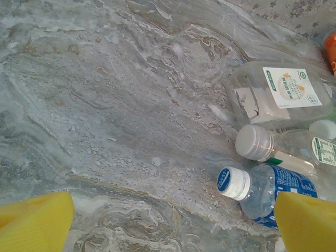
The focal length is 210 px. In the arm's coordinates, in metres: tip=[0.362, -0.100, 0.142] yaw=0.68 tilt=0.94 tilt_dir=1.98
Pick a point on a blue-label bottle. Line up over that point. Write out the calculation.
Blue-label bottle: at (262, 192)
Spot straight below the gripper: (128, 215)
Gap right in the picture ≈ 0.121 m
Gap up in the picture ≈ 0.021 m
Picture right, in the arm's axes = (cos(yaw), sin(yaw)) = (cos(0.68), sin(0.68)) = (0.778, 0.629)
Picture up, in the arm's axes = (-sin(yaw), cos(yaw)) = (-0.629, 0.778)
Move = gap right · picture right + gap up · picture up = 0.121 · (0.778, 0.629) + 0.021 · (-0.629, 0.778) = (0.081, 0.092) m
Target = tip + move = (0.362, -0.100) + (0.081, 0.092) = (0.443, -0.008) m
Distance to move = √(0.081² + 0.092²) = 0.123 m
Lined up already (within 0.02 m)? 0.123 ≥ 0.02, so no
